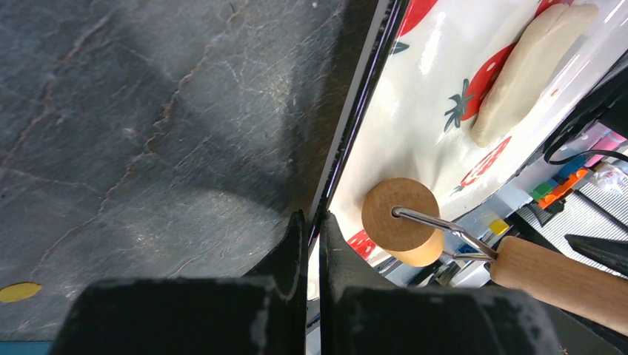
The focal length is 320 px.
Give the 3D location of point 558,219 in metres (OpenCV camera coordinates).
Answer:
(2.645, 0.447, 3.520)

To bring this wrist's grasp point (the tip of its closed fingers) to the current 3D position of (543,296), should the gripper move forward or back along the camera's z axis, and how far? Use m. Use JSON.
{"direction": "forward", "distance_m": 0.018}

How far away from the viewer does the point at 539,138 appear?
333 mm

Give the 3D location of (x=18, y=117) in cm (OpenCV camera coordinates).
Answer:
(-5.8, -1.2, 6.2)

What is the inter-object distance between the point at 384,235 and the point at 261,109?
10.2 cm

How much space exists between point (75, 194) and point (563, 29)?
0.670 ft

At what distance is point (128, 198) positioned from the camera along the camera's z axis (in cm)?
9.1

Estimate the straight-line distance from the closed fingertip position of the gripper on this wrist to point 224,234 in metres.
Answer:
0.04

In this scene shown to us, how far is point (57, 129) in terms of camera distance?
0.220ft

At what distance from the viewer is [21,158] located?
0.07 m

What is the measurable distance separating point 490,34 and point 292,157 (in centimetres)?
9.9

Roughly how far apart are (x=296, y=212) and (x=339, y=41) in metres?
0.08

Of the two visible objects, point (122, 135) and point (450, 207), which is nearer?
point (122, 135)

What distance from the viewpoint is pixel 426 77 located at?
0.13m

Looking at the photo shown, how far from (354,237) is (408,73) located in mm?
128

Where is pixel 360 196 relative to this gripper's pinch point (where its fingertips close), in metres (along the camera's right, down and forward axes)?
(0.025, -0.009, 0.028)

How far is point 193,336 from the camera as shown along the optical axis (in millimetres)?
32

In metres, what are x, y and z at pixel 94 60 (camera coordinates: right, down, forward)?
(-0.044, -0.023, 0.062)

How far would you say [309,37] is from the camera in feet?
0.29

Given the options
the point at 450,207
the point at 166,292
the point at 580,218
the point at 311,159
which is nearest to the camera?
the point at 166,292

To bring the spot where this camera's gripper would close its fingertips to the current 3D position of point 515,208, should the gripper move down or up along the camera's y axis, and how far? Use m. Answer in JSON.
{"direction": "down", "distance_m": 0.050}

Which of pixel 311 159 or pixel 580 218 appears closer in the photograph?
pixel 311 159

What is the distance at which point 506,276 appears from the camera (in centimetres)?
17.3

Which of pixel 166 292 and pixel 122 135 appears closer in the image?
pixel 166 292

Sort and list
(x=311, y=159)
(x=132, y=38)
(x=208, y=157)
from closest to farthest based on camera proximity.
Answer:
(x=132, y=38) < (x=208, y=157) < (x=311, y=159)

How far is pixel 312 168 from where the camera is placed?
136mm

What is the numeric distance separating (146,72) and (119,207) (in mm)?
43
